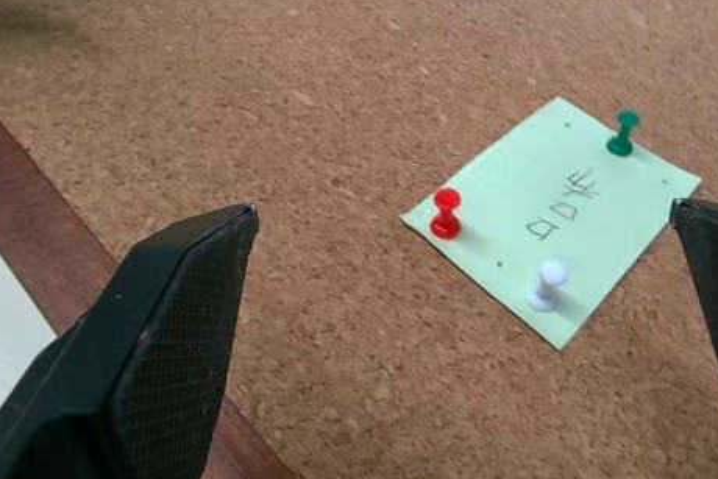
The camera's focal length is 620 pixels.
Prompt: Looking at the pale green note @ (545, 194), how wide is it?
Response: 5.1 centimetres.

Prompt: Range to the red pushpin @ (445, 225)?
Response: 15.8 centimetres.

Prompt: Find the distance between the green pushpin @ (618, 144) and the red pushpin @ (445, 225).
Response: 6.3 centimetres.

